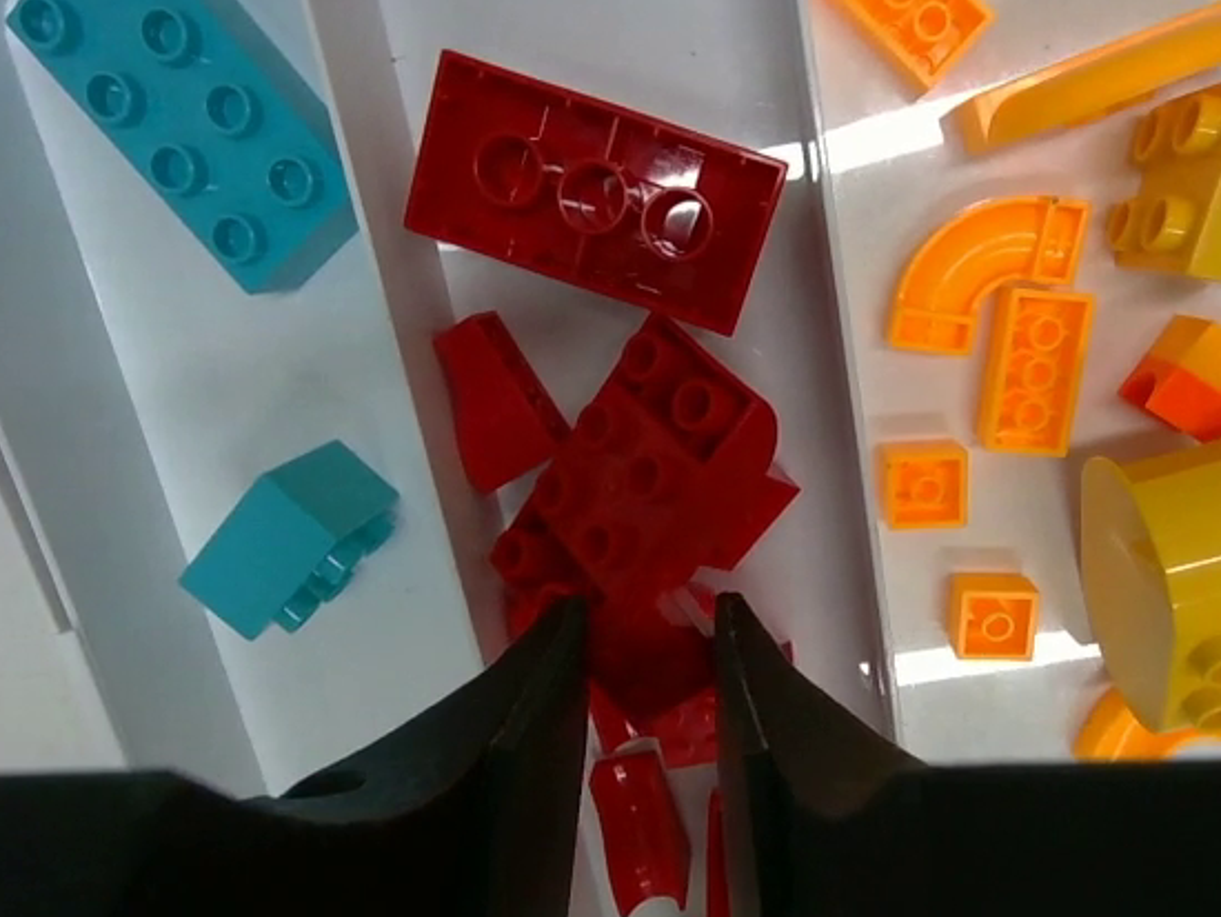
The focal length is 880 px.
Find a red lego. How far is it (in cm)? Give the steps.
Position in the image: (538, 176)
Opposite edges: (424, 138), (761, 250)
Span in the image = √((761 − 424)² + (250 − 138)²) = 355 px
Real span ≈ 6.3 cm
Distance = focal length × real span ÷ span in the image = 880 × 6.3 ÷ 355 = 15.6 cm
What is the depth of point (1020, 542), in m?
0.19
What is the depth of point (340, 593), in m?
0.21
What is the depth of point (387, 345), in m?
0.19
